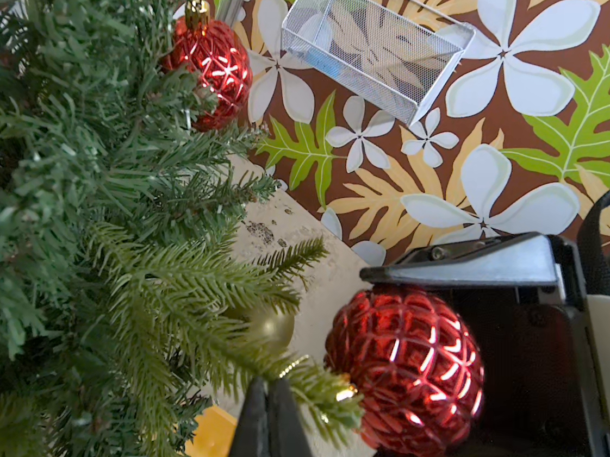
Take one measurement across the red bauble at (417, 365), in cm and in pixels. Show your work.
Physical size ~ 4.1 cm
Edges: (361, 393), (472, 338)
Size in pixels = sqrt((472 - 361)**2 + (393 - 338)**2) = 124 px
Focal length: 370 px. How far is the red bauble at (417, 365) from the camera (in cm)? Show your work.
Distance = focal length * physical size / size in pixels = 370 * 4.1 / 124 = 12.2 cm
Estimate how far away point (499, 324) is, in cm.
16.7
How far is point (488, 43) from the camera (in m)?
0.586
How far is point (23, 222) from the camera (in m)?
0.086
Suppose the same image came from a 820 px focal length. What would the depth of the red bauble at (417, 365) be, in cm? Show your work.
Distance = focal length * physical size / size in pixels = 820 * 4.1 / 124 = 27.1 cm
